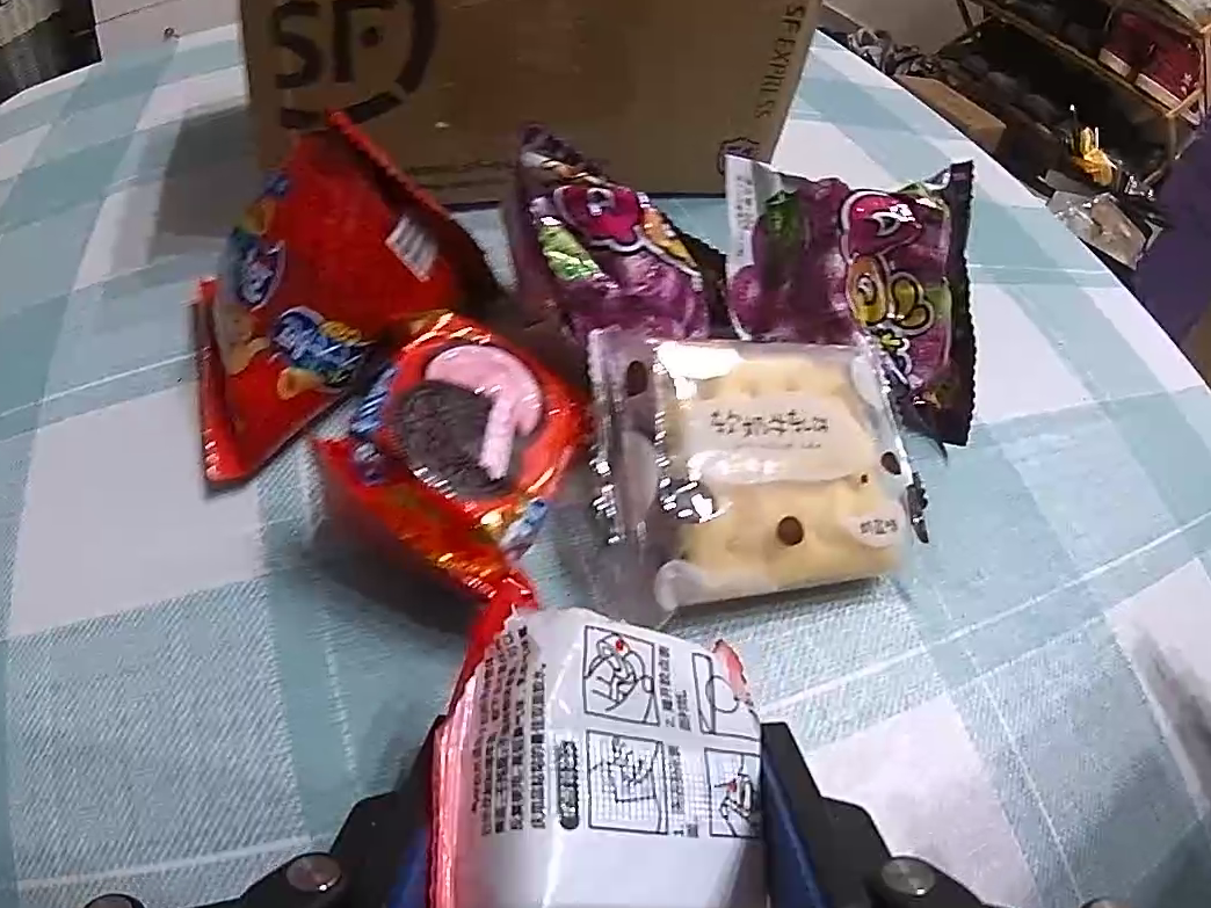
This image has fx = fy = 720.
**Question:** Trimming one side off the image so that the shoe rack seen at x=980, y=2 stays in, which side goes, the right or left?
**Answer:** left

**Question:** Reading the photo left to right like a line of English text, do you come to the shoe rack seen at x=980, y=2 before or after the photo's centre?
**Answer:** after

